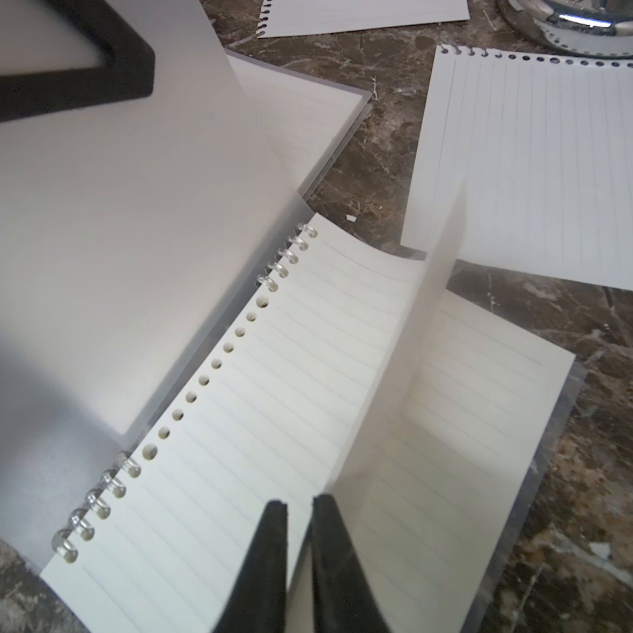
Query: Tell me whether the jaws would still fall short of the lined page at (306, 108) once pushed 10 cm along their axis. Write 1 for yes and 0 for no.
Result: 1
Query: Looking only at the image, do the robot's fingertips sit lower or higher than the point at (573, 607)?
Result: higher
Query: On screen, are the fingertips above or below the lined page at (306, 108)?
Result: below
